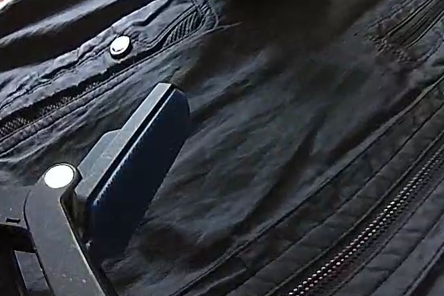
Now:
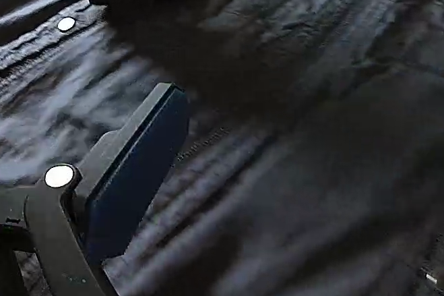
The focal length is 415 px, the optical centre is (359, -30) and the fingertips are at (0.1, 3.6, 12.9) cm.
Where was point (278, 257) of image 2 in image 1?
out of view
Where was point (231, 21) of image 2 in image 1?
[362, 49]
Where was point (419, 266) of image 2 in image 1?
out of view
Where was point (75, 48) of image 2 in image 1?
[132, 86]
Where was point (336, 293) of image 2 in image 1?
out of view
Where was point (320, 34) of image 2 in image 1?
out of view
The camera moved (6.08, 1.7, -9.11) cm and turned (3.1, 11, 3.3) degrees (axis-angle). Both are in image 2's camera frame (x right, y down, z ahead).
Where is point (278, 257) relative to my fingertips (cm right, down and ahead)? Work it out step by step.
Match in image 1: out of view, so can't triangulate
Depth ≈ 14.4 cm
Right of the camera ≈ -3.4 cm
Down from the camera ≈ 12.3 cm
Offset = (right, down, depth) - fingertips = (-3.4, 12.3, 14.4) - (0.1, 3.6, 12.9) = (-3.5, 8.7, 1.5) cm
Between the fingers? no
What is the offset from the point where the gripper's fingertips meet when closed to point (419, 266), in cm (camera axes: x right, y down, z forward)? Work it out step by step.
Match in image 1: out of view, so can't triangulate
Depth ≈ 14.8 cm
Right of the camera ≈ 2.7 cm
Down from the camera ≈ 13.1 cm
Offset = (right, down, depth) - fingertips = (2.7, 13.1, 14.8) - (0.1, 3.6, 12.9) = (2.6, 9.5, 1.9) cm
Between the fingers? no
